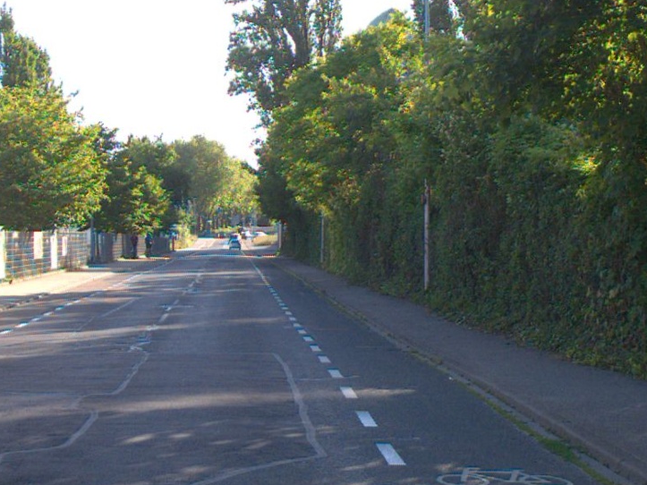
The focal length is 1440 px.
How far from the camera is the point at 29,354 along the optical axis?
2019 centimetres

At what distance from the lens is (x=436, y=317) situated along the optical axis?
28.3 meters

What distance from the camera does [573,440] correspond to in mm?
11611

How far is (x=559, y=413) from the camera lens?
505 inches

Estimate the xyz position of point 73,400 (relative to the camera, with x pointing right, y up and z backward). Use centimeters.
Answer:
(-240, -145, -1381)

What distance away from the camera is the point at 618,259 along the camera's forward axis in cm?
1739

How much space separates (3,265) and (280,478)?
39.5 m

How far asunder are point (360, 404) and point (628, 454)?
3.77 metres

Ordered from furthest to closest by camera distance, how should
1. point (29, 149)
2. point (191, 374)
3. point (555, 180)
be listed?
point (29, 149), point (555, 180), point (191, 374)

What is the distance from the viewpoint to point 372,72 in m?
44.6

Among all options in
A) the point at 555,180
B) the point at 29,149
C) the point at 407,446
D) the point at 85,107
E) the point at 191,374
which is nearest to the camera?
the point at 407,446

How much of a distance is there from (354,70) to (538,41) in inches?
1340

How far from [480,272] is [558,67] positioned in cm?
919

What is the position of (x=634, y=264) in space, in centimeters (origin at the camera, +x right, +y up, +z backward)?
(362, -24, -1702)

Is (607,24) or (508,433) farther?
(607,24)

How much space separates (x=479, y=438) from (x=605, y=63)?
6.76 metres

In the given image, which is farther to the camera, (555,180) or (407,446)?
(555,180)

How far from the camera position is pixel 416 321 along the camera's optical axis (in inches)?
1086

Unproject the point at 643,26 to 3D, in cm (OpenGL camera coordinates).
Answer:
(337, 217, -1538)

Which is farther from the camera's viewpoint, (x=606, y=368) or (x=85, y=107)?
(x=85, y=107)

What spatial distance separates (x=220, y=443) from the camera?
10945 millimetres

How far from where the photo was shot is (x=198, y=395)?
563 inches

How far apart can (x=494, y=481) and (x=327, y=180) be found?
4378 cm
